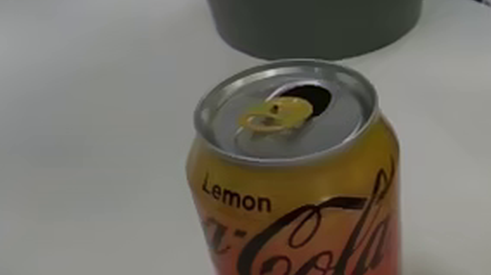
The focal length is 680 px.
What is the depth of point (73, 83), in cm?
47.8
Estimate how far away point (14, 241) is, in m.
0.353
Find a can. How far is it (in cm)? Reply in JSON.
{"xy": [298, 241], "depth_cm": 19.3}
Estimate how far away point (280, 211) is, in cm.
18.7
